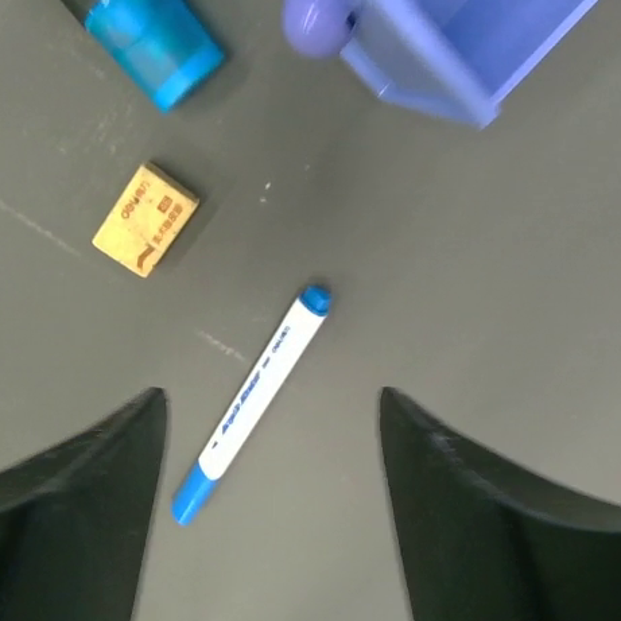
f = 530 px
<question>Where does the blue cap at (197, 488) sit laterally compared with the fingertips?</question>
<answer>left: 0.035 metres</answer>
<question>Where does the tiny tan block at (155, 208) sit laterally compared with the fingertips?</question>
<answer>left: 0.039 metres</answer>
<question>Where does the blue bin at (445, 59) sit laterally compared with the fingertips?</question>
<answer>right: 0.035 metres</answer>
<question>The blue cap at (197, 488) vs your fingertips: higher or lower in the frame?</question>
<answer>lower</answer>
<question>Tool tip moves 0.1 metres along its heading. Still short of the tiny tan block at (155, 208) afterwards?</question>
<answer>no</answer>
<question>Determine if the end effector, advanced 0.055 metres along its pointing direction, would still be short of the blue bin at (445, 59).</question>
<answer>no</answer>
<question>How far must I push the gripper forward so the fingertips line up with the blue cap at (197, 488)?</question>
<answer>0.014 metres</answer>
